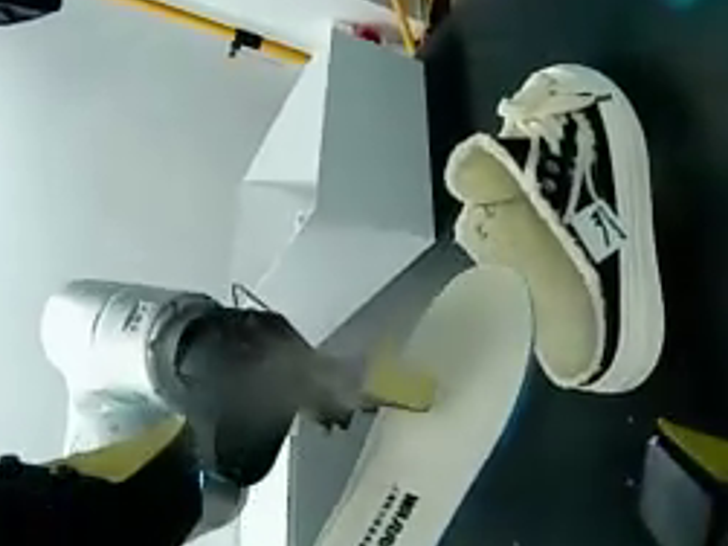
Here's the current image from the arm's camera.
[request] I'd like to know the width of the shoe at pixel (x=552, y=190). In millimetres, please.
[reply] 130 millimetres
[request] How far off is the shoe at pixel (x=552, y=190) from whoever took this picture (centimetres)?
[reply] 37.5 centimetres
